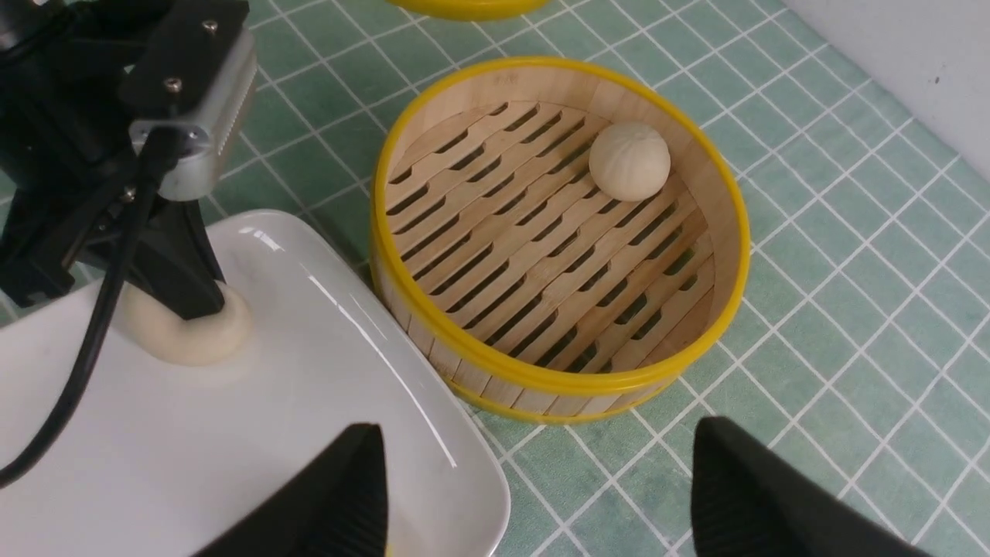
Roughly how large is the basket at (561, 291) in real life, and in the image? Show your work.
True size ≈ 22.3 cm
Edge pixels: (430, 86), (676, 377)
Size in the image = √((676 - 430)² + (377 - 86)²) = 381 px
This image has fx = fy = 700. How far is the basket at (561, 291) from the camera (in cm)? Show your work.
Depth = focal length × true size / size in the image = 700 × 22.3 / 381 = 41.0 cm
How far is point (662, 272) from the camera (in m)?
0.444
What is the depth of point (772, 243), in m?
0.509
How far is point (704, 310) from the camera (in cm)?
40.8
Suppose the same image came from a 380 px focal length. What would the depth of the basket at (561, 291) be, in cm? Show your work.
Depth = focal length × true size / size in the image = 380 × 22.3 / 381 = 22.2 cm
